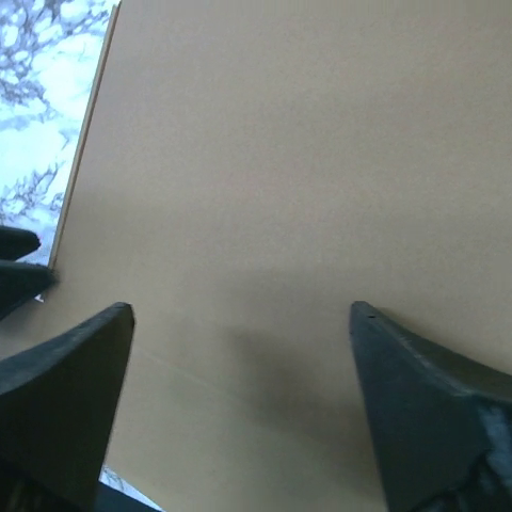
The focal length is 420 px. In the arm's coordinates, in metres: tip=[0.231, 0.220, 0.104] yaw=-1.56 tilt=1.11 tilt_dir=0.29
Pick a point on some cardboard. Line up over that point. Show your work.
Cardboard: at (294, 160)
Going straight down, the gripper lands at: (272, 315)
Gap right in the picture ~ 0.014 m
Gap up in the picture ~ 0.063 m
Picture right, in the arm's axes = (cos(yaw), sin(yaw)) = (cos(-1.56), sin(-1.56)) = (0.011, -1.000)
Picture up, in the arm's axes = (-sin(yaw), cos(yaw)) = (1.000, 0.011)
Move = gap right * picture right + gap up * picture up = 0.014 * (0.011, -1.000) + 0.063 * (1.000, 0.011) = (0.063, -0.013) m
New position = tip + move = (0.231, 0.220) + (0.063, -0.013) = (0.294, 0.207) m
Length of the move = sqrt(0.063**2 + (-0.013)**2) = 0.064 m
Lined up before moving (within 0.02 m)? 0.064 >= 0.02, so no
